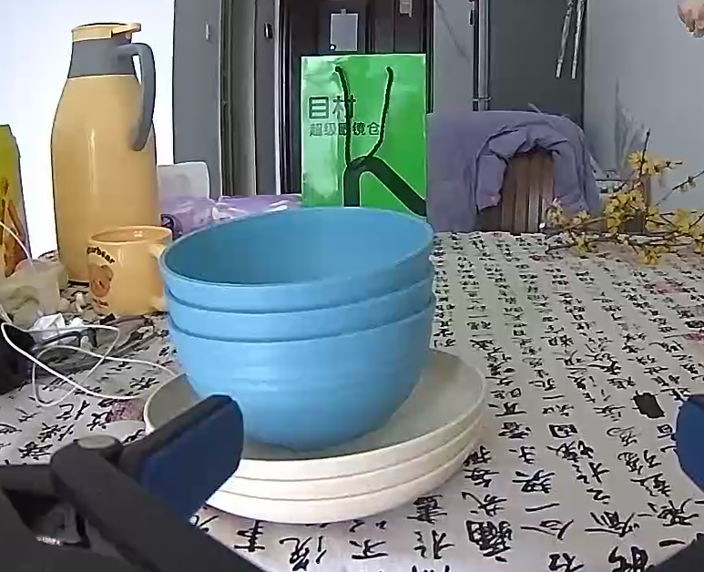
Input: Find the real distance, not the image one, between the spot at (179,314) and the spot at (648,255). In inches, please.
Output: roughly 27.6 in
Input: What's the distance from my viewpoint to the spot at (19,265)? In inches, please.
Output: roughly 29.0 in
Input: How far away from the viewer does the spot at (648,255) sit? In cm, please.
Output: roughly 83.8 cm
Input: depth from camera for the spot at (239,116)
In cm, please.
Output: roughly 432.5 cm
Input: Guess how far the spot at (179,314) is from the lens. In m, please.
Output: roughly 0.322 m
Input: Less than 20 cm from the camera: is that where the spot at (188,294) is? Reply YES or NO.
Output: NO
